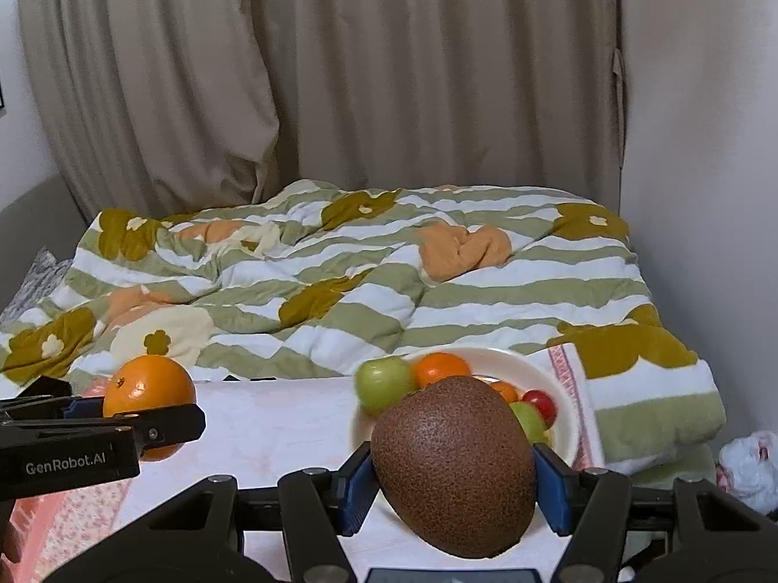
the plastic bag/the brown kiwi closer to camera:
The brown kiwi
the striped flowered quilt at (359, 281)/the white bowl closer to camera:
The white bowl
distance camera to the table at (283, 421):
42.2 centimetres
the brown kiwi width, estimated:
4.4 centimetres
